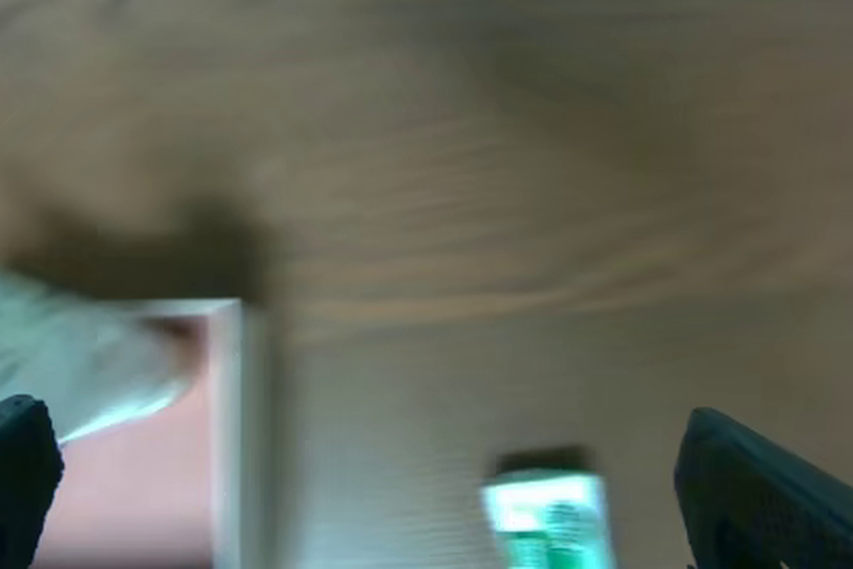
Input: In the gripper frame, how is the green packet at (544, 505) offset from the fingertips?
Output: Measured from the fingertips in the gripper frame, the green packet at (544, 505) lies 0.103m right, 0.231m down and 0.200m forward.
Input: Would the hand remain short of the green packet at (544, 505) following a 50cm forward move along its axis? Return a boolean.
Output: false
